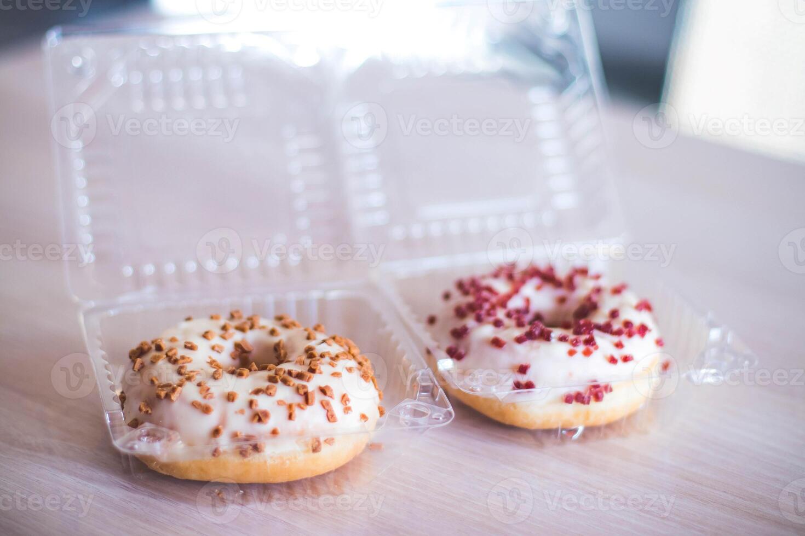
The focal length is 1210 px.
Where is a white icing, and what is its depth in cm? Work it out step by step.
Position in the image: (233, 412)
Opposite edges: (126, 385), (378, 395)
Apparent span = sqrt((378 - 126)^2 + (395 - 385)^2) = 252 px
Physical span: about 8.5 cm
Depth = focal length * physical span / apparent span = 1210 * 8.5 / 252 = 40.8 cm
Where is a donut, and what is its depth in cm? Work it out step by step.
Position in the image: (252, 399)
Opposite edges: (121, 392), (382, 407)
Apparent span = sqrt((382 - 121)^2 + (407 - 392)^2) = 261 px
Physical span: about 8.9 cm
Depth = focal length * physical span / apparent span = 1210 * 8.9 / 261 = 41.3 cm
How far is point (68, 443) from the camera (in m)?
0.431
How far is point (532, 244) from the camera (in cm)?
55.6
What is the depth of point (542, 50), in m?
0.583
